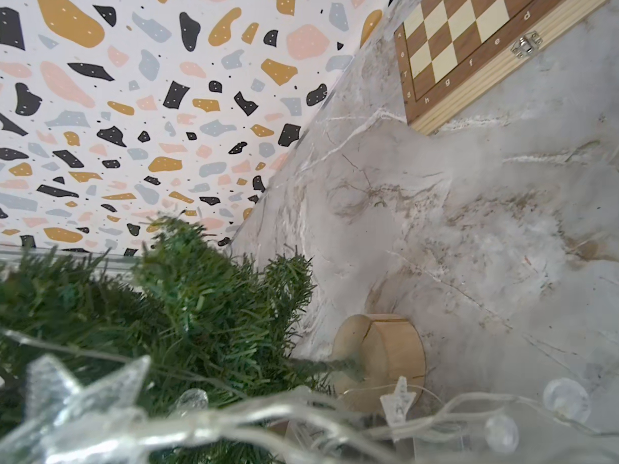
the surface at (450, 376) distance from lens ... 29 centimeters
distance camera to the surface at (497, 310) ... 26 centimeters
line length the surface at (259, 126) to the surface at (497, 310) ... 53 centimeters
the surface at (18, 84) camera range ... 56 centimeters
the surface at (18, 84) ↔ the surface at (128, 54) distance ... 16 centimeters
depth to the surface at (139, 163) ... 71 centimeters
